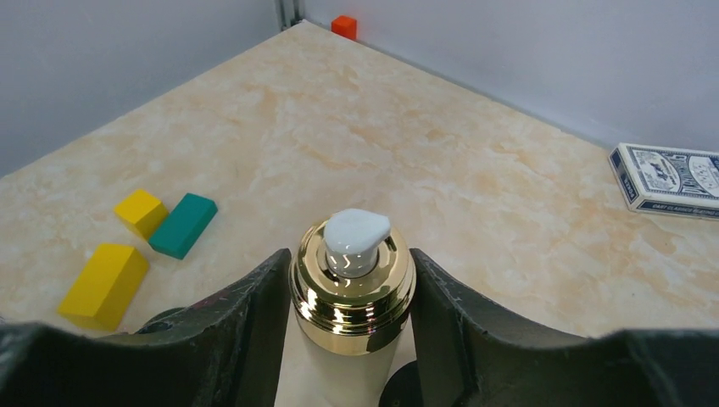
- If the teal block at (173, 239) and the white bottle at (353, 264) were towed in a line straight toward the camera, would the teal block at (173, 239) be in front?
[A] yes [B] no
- B
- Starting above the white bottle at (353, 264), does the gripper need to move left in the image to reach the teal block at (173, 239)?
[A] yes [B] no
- A
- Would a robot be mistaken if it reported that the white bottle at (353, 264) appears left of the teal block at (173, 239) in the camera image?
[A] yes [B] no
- A
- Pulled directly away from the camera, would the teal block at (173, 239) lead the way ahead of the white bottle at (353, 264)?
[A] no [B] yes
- B
